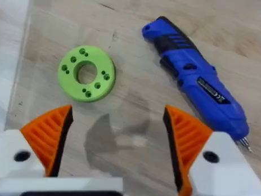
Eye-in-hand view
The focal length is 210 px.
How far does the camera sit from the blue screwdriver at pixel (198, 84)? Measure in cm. 27.4 centimeters.
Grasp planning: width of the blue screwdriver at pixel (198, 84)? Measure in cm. 5.0 centimeters.
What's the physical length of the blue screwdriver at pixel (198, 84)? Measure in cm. 22.7 centimeters.
